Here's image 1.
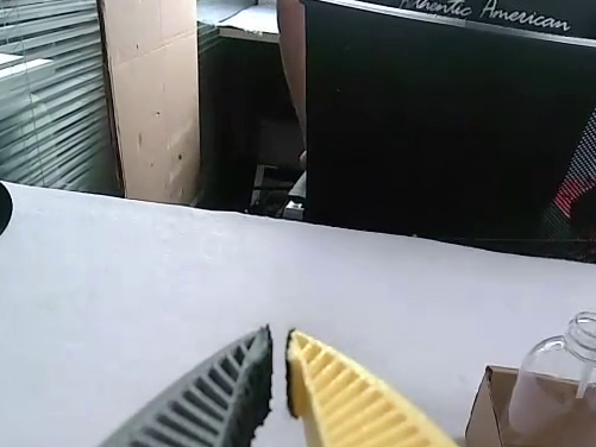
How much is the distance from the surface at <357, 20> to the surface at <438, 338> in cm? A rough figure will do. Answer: 33
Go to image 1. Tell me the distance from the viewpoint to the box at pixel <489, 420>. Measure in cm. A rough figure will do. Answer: 27
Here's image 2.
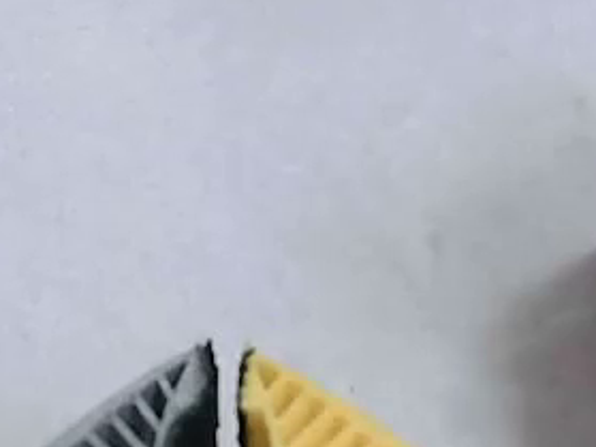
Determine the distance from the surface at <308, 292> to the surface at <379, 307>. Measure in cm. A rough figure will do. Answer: 2
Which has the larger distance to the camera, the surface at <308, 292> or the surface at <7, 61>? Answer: surface at <7, 61>
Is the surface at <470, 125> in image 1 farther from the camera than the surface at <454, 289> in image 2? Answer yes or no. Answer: yes
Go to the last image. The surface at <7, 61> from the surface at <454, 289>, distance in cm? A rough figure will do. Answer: 17
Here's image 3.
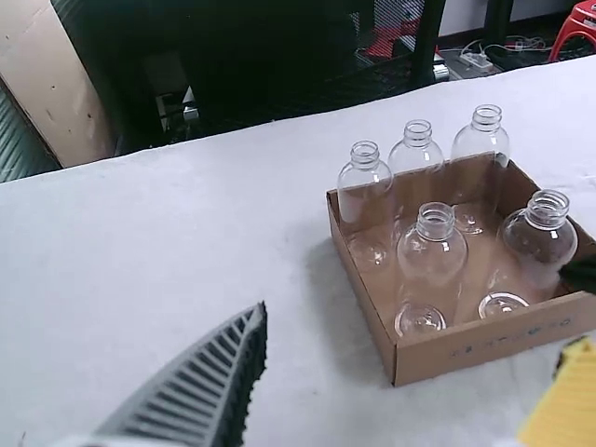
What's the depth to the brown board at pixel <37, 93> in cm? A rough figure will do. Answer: 103
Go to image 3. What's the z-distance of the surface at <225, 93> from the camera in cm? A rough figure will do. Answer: 72
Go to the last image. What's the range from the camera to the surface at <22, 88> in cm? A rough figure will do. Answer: 97
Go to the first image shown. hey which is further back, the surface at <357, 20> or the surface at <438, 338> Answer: surface at <357, 20>
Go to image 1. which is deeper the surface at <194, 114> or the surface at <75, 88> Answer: surface at <194, 114>
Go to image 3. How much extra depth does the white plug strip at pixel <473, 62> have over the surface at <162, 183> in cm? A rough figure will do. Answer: 172
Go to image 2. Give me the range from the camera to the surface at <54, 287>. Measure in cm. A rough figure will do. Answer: 26
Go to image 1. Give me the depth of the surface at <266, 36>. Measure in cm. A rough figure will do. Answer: 158
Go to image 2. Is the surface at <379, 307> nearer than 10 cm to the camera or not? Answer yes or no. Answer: no
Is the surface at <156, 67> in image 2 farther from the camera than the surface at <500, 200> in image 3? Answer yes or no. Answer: no
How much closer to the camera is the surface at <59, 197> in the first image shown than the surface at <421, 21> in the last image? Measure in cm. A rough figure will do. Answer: 15
